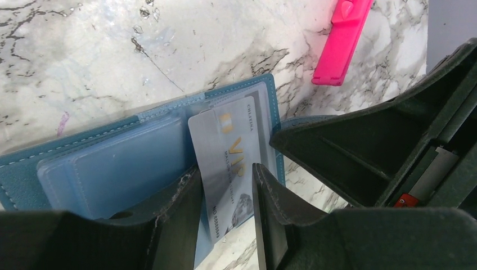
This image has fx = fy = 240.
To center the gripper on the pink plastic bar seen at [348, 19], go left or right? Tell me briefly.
From what I can see, right.
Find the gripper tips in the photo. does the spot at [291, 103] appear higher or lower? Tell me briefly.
The spot at [291, 103] is higher in the photo.
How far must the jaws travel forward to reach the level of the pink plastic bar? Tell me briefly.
About 11.8 centimetres along the axis.
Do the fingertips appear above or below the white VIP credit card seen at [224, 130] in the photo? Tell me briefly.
The fingertips appear below the white VIP credit card seen at [224, 130] in the photo.
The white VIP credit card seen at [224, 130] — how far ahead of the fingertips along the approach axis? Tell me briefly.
Roughly 1.8 centimetres ahead of the tips.
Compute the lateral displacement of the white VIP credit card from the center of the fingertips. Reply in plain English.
0.3 centimetres left to line up with the white VIP credit card.
